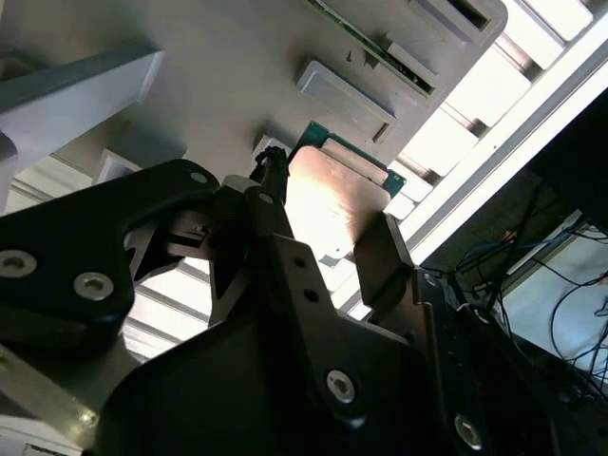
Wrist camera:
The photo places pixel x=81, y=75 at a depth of 0.135 m.
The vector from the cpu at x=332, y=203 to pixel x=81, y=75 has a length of 0.105 m.
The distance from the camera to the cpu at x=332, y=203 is 0.151 m.
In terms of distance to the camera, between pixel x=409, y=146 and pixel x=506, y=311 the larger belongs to pixel x=506, y=311.
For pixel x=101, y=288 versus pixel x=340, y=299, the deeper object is pixel x=340, y=299.
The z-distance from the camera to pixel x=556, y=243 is 1.102 m.
